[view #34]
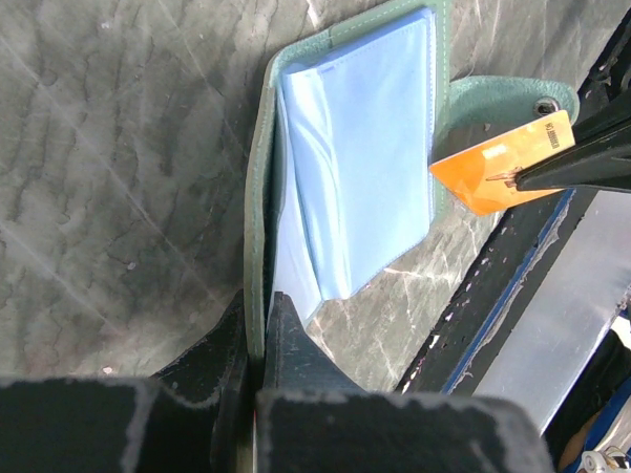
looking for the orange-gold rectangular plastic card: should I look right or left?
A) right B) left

A

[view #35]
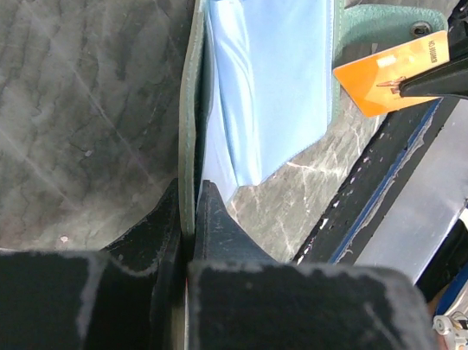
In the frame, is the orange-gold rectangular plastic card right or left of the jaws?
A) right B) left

A

